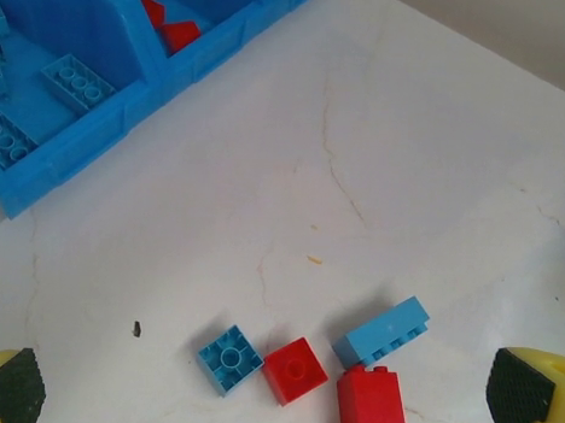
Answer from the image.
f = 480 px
Does the red brick at (296, 370) measure less than 2 centimetres from side to side? Return a boolean.
False
How far off is the small blue brick at (229, 359) from whoever took this picture? Roughly is fine. Write numbers in words.
Thirty-one centimetres.
What's the overall length of the long blue brick at (382, 330)? Roughly is fine. Write numbers in words.
Seven centimetres.
teleop here, will the long blue brick at (382, 330) fit between the pads at 5 centimetres open? Return a boolean.
True
